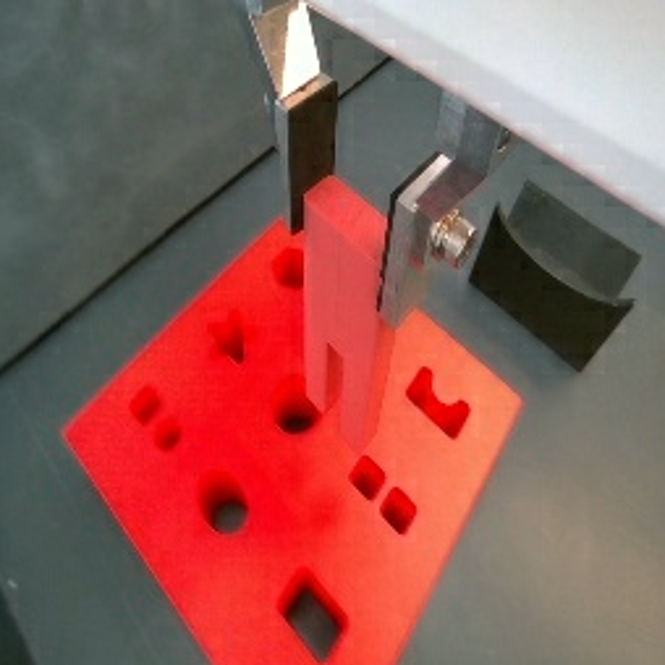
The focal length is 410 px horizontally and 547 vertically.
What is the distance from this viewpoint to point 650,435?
1.136ft

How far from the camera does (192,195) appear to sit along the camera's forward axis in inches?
16.74

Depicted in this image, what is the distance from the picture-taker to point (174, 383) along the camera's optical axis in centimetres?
28.9

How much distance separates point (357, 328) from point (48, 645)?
0.870 ft

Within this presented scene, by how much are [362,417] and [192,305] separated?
0.188 metres

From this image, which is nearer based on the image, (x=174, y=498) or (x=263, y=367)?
(x=174, y=498)

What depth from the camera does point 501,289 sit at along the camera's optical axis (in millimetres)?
388

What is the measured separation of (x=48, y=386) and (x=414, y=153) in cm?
42.2

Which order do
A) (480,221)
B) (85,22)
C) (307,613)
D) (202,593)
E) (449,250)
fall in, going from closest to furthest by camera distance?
1. (449,250)
2. (202,593)
3. (307,613)
4. (85,22)
5. (480,221)

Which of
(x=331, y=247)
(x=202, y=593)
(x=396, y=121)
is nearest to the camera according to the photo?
(x=331, y=247)

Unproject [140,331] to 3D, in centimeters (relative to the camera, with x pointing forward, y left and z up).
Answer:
(36.5, 17.4, 0.1)

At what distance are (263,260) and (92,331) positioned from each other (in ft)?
0.542

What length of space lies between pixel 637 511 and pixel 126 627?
37.7cm

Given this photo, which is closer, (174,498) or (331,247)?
(331,247)

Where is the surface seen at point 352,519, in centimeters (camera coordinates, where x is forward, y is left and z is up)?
(25.4, -1.2, -8.7)

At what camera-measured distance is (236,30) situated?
442mm

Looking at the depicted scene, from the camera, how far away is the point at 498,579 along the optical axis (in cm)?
29.0

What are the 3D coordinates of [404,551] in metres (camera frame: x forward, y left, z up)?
(0.248, -0.044, -0.100)

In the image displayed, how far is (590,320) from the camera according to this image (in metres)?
0.339

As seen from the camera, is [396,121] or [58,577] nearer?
[58,577]

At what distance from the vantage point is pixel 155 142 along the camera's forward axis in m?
0.401

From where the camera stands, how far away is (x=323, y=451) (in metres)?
0.273
